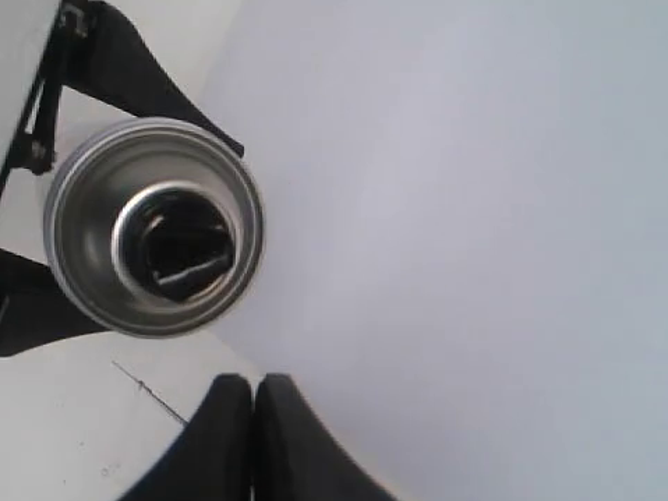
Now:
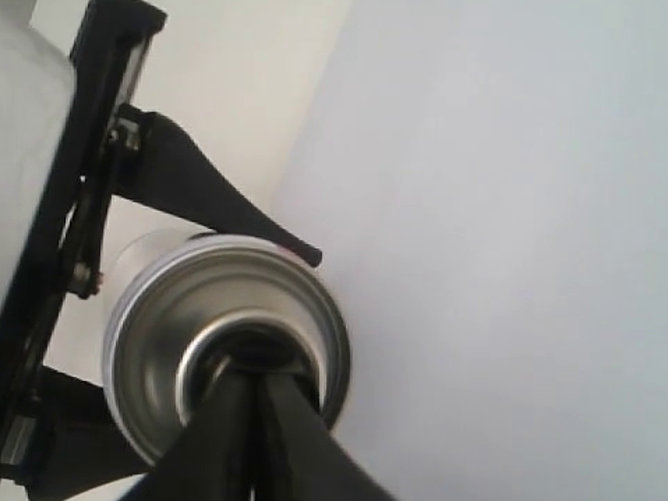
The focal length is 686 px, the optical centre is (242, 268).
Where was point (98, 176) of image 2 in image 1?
[47, 60]
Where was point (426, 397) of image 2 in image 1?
[326, 267]
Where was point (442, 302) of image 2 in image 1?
[343, 190]
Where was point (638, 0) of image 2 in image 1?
out of view
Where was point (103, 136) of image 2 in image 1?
[52, 21]
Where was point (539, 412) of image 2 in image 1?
[415, 275]
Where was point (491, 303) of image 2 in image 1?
[383, 190]
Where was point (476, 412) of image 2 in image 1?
[366, 277]
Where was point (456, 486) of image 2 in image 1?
[348, 335]
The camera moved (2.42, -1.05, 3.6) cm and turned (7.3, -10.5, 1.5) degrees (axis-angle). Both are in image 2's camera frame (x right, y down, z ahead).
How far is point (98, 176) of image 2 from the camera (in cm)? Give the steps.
Match in image 1: (47, 60)
Lens distortion: small
Without the rotation = (47, 60) rotated by (-7.3, 10.5, -1.5) degrees = (177, 161)
Parallax in x = 177 - 98 = 79 px
Pixels from centre = 177 - 242 = -65 px
Depth = (focal length × move right - pixels from centre × move ahead) / parallax = (686 × 2.42 - (-65) × 3.6) / 79 = (1660.12 - (-234)) / 79 = 1894.12 / 79 = 24.0 cm
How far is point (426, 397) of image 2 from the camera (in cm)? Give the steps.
Match in image 1: (326, 267)
Lens distortion: small
Without the rotation = (326, 267) rotated by (-7.3, 10.5, -1.5) degrees = (461, 353)
Parallax in y = 353 - 397 = -44 px
Pixels from centre = 353 - 268 = 85 px
Depth = (focal length × move down - pixels from centre × move ahead) / parallax = (686 × (-1.05) - 85 × 3.6) / (-44) = (-720.3 - 306) / (-44) = -1026.3 / (-44) = 23.3 cm
